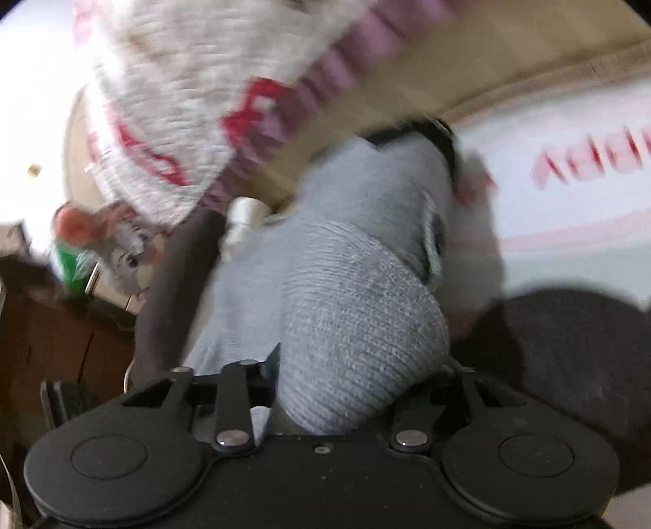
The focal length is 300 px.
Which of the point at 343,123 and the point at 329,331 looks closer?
the point at 329,331

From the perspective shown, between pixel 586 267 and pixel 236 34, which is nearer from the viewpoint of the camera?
pixel 586 267

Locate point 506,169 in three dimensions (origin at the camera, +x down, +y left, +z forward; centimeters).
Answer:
(-7.6, -11.9, 16.9)

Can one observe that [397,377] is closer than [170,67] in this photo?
Yes

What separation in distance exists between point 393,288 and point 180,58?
369mm

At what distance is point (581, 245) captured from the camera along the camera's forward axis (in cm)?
10.9

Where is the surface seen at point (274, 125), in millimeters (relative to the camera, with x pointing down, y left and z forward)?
(-186, 66, 322)

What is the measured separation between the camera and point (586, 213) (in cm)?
11.1

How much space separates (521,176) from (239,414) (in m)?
0.196

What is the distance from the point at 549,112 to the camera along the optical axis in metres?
0.152

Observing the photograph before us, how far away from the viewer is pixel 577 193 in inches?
4.66

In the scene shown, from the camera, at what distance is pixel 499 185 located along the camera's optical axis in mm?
170

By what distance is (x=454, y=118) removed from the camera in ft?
0.817

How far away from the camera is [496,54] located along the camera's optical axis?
0.161m

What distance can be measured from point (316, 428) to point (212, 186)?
51.0cm

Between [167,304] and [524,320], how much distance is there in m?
0.420

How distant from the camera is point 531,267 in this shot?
130mm

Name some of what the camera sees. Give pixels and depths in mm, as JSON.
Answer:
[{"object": "plush toy", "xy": [122, 244], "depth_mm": 562}, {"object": "dark cloth", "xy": [570, 350], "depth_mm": 96}]
